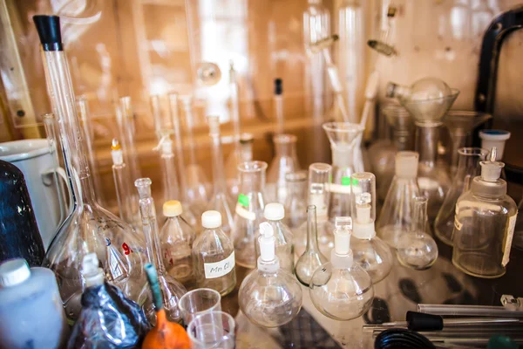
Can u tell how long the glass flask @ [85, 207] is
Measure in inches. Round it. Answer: 14 inches.
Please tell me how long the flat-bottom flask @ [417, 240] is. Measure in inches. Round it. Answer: 4 inches.
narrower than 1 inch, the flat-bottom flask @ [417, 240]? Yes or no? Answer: No.
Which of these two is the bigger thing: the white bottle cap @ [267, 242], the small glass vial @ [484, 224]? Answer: The small glass vial.
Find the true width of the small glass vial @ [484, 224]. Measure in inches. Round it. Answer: 3 inches.
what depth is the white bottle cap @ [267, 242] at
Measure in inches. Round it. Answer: 21 inches.
